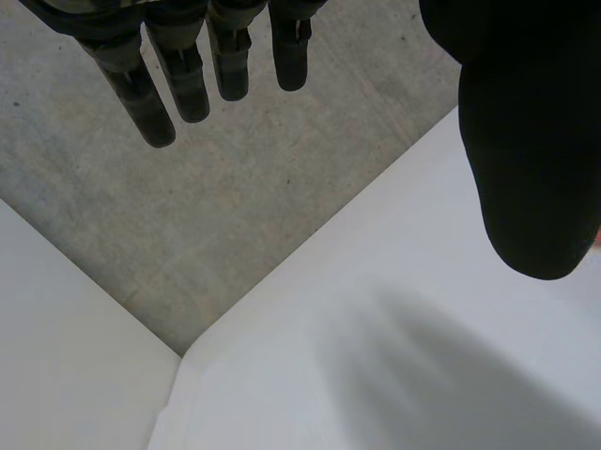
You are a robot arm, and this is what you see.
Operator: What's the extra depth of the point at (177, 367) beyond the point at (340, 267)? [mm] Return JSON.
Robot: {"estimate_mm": 170}
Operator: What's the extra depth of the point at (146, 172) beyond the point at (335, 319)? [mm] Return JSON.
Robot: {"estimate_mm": 248}
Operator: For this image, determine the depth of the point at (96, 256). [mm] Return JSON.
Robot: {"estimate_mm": 619}
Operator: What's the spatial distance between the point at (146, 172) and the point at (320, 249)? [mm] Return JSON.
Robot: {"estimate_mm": 315}
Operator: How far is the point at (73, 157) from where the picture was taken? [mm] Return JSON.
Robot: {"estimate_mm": 585}
